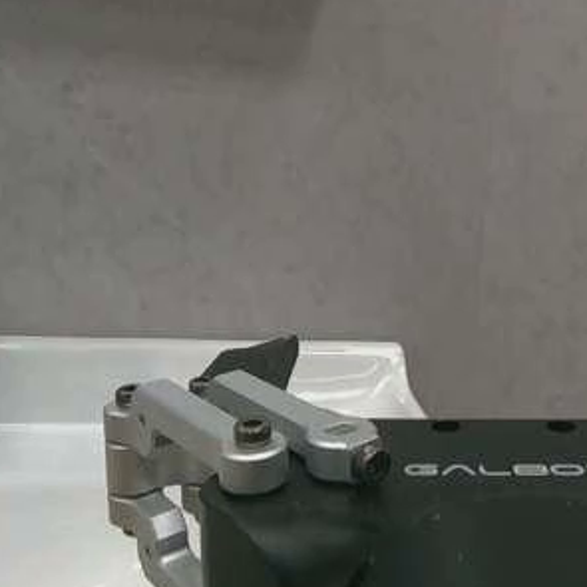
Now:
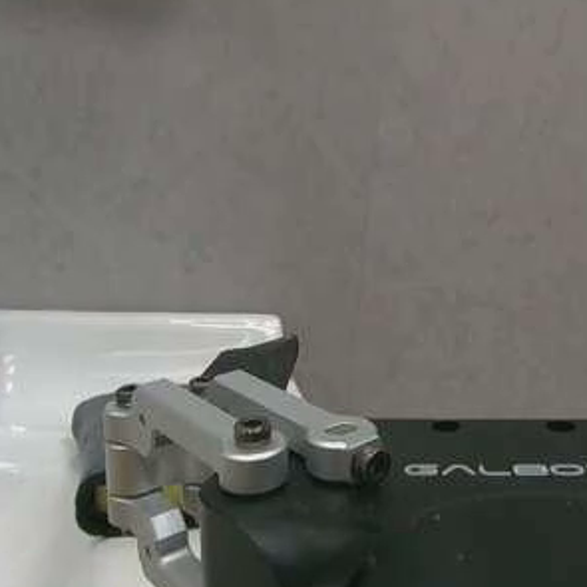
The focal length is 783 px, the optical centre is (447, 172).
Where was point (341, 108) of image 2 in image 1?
[454, 146]
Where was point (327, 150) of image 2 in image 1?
[441, 186]
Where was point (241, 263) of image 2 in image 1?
[365, 294]
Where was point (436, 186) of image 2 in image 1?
[545, 217]
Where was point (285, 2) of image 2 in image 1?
[401, 50]
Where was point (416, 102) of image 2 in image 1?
[524, 138]
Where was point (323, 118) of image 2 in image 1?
[437, 156]
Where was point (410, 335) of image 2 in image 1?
[523, 360]
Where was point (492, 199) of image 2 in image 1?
out of view
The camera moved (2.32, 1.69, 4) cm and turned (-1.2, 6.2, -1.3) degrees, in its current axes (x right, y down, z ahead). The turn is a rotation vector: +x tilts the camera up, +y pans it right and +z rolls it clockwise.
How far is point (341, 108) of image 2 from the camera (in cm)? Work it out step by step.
Match in image 1: (454, 146)
Lens distortion: small
With the camera's turn undone = (454, 146) rotated by (1.2, -6.2, 1.3) degrees = (370, 129)
Disparity in x = 370 - 341 = 29 px
Pixels from centre = 370 - 447 = -77 px
Depth = (focal length × move right - pixels from centre × move ahead) / disparity = (783 × 2.32 - (-77) × 4) / 29 = (1816.56 - (-308)) / 29 = 2124.56 / 29 = 73.3 cm
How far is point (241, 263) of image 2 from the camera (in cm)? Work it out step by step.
Match in image 1: (365, 294)
Lens distortion: small
With the camera's turn undone = (365, 294) rotated by (1.2, -6.2, 1.3) degrees = (276, 276)
Disparity in x = 276 - 241 = 35 px
Pixels from centre = 276 - 447 = -171 px
Depth = (focal length × move right - pixels from centre × move ahead) / disparity = (783 × 2.32 - (-171) × 4) / 35 = (1816.56 - (-684)) / 35 = 2500.56 / 35 = 71.4 cm
